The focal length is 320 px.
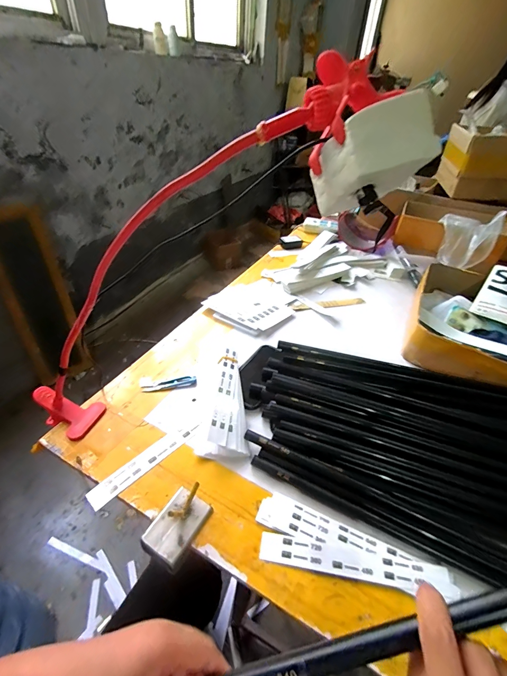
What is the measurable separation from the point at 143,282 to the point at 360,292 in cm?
140.8

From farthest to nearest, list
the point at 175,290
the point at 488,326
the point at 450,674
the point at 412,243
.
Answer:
the point at 175,290
the point at 412,243
the point at 488,326
the point at 450,674

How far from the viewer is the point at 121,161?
1.555 meters

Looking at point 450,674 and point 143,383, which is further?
point 143,383

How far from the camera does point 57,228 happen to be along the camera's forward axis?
4.633 ft

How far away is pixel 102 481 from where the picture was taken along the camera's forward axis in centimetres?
45.7

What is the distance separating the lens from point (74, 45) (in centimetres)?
118.0

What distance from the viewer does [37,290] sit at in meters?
1.323

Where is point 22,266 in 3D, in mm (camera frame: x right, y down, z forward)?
(-916, -284, 1256)

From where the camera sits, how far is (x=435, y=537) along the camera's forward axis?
425 millimetres

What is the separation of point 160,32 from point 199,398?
1.860 metres

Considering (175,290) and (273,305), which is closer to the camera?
(273,305)

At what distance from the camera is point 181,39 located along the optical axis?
1612 mm

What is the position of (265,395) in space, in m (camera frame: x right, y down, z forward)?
(0.022, 0.102, 0.566)

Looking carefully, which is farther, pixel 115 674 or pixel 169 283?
pixel 169 283

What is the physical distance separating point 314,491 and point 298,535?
0.220ft

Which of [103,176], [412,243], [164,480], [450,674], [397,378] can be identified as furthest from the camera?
[103,176]

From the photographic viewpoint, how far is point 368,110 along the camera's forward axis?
0.222 m

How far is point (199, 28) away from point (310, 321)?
2.295 meters

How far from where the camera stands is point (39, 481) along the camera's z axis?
111.4 centimetres

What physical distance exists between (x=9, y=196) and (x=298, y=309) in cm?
122.6

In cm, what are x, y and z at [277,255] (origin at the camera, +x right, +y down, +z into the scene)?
(8.0, -27.4, 104.9)

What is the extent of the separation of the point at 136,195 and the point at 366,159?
1.775 metres
